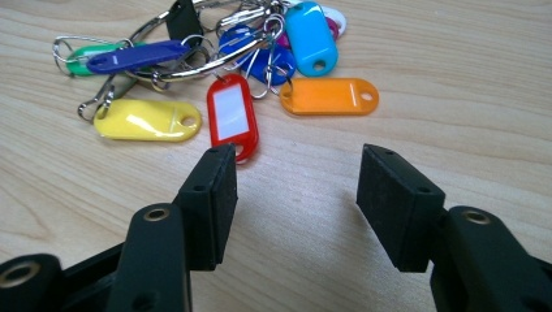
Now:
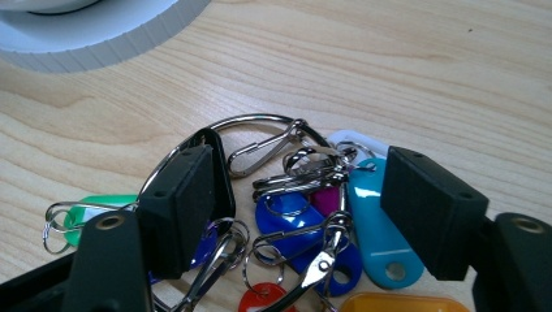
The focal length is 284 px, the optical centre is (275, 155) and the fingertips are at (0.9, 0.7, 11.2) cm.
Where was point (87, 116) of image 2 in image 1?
[83, 7]
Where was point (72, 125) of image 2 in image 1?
[69, 12]
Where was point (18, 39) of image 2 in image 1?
out of view
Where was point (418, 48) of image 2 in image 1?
out of view
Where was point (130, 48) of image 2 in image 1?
out of view
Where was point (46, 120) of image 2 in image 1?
[47, 10]
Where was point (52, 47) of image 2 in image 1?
out of view
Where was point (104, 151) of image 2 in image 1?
[98, 25]
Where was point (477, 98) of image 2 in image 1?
out of view
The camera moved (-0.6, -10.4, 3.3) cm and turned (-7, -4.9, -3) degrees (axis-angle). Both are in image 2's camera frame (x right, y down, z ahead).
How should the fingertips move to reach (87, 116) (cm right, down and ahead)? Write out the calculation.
Match in image 1: (83, 7)
Lens distortion: small
Without the rotation = (83, 7) rotated by (7, 4.9, 3) degrees = (113, -41)
Disparity in y = -41 - 116 = -157 px
Pixels from centre = -41 - 155 = -196 px
Depth = (focal length × move down - pixels from centre × move ahead) / disparity = (284 × (-10.4) - (-196) × 3.3) / (-157) = (-2953.6 - (-646.8)) / (-157) = -2306.8 / (-157) = 14.7 cm
Right of the camera = (x - centre x) × depth / focal length = (87 - 275) × 14.7 / 284 = -9.7 cm
Down from the camera = (y - centre y) × depth / focal length = (116 - 155) × 14.7 / 284 = -2.0 cm
From the fingertips = (right, down, depth) - fingertips = (-9.7, -2.0, 14.7) - (0.9, 0.7, 11.2) = (-10.6, -2.7, 3.5) cm
Is that point where the fingertips would close? no
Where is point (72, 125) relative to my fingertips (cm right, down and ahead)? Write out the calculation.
Match in image 1: (69, 12)
Lens distortion: small
Without the rotation = (69, 12) rotated by (7, 4.9, 3) degrees = (99, -35)
Disparity in y = -35 - 125 = -160 px
Pixels from centre = -35 - 155 = -190 px
Depth = (focal length × move down - pixels from centre × move ahead) / disparity = (284 × (-10.4) - (-190) × 3.3) / (-160) = (-2953.6 - (-627)) / (-160) = -2326.6 / (-160) = 14.5 cm
Right of the camera ≈ -10.5 cm
Down from the camera ≈ -1.6 cm
From the fingertips = (right, down, depth) - fingertips = (-10.5, -1.6, 14.5) - (0.9, 0.7, 11.2) = (-11.4, -2.3, 3.3) cm
Is that point where the fingertips would close? no
